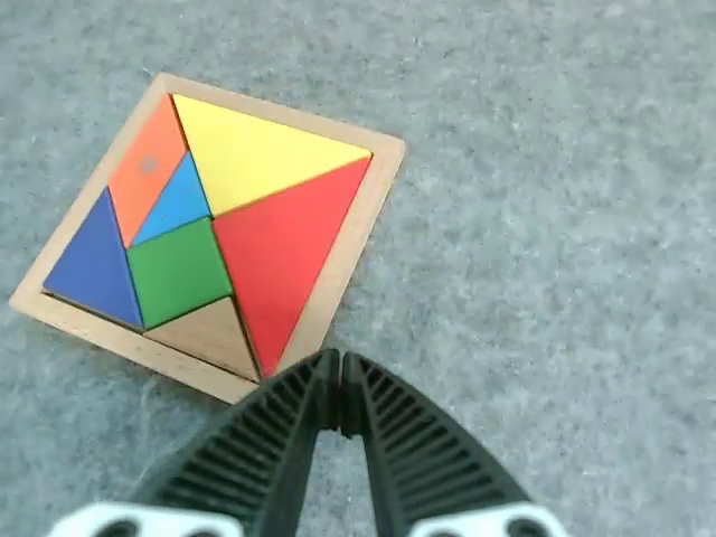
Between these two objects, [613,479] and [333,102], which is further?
[333,102]

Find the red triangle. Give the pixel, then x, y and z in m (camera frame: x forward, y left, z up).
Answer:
(285,252), at (0.194, 0.032, 0.006)

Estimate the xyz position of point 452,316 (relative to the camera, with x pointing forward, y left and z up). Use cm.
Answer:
(18.8, -3.1, -1.8)

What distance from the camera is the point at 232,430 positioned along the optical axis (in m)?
0.095

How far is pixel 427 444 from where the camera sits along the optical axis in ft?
0.305

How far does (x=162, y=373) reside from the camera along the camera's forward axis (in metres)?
0.182

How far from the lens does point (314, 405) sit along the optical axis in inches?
4.49

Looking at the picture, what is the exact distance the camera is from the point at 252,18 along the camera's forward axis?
0.255m

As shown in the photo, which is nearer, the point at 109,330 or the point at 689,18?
the point at 109,330

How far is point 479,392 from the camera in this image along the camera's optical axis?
17.7 cm

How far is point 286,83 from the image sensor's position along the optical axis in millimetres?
237

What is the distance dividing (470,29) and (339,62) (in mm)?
64

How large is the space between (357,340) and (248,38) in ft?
0.536

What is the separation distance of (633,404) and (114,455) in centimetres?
18.2

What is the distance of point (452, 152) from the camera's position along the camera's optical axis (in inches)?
8.47

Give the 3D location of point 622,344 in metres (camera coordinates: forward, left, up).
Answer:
(0.179, -0.089, -0.027)

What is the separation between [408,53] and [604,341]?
15.4 cm
